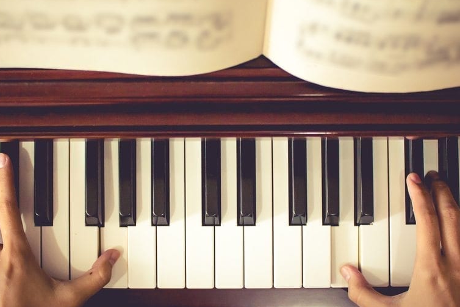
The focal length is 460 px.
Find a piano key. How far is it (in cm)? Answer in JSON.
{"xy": [229, 224], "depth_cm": 45.4}
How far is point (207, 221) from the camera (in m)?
0.448
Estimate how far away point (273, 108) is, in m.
0.424
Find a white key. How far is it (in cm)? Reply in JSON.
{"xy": [175, 227], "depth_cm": 45.5}
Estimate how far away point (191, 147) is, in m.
0.447
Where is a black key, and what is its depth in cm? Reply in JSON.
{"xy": [160, 181], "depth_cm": 44.3}
